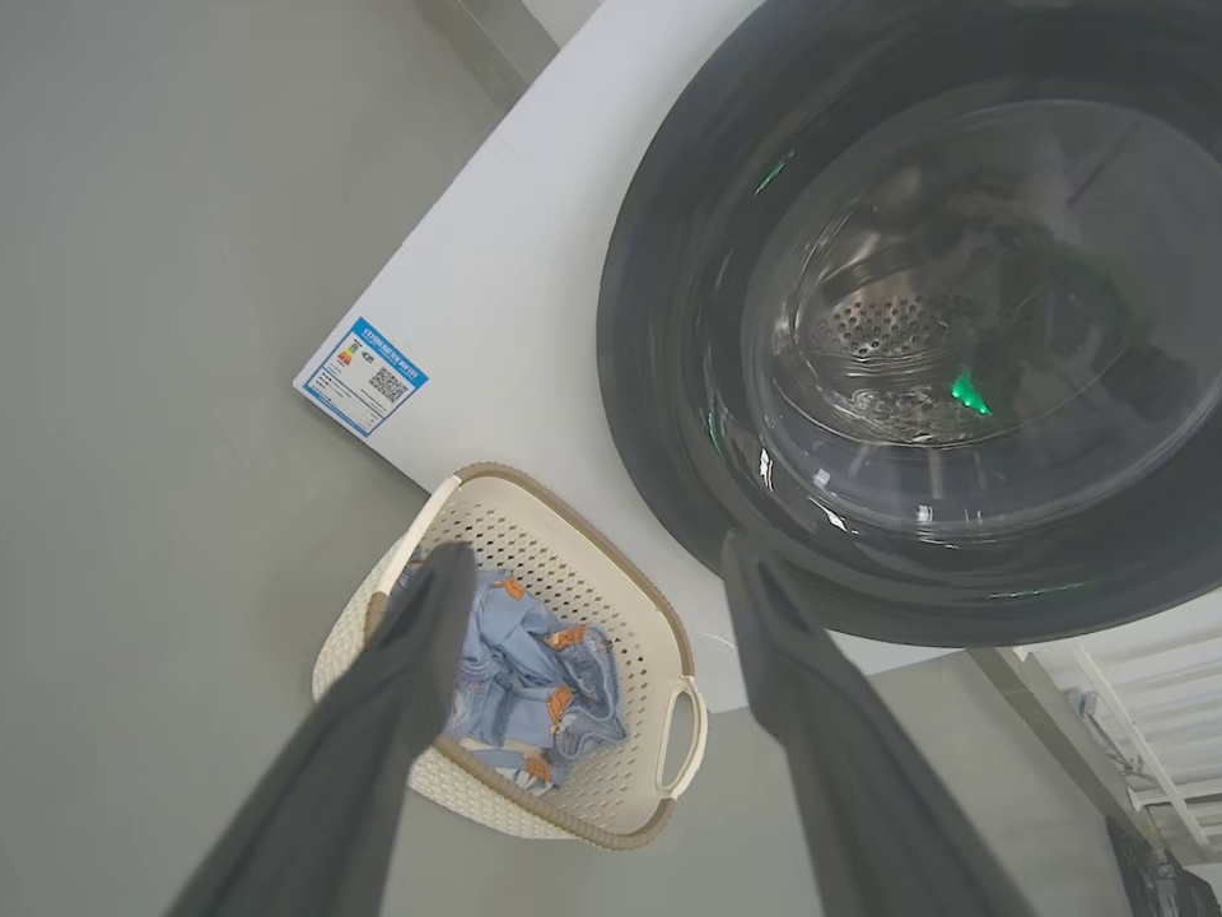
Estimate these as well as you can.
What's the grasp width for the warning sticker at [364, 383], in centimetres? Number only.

6.3

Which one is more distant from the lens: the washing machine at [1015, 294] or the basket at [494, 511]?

basket

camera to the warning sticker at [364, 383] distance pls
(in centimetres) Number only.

49.2

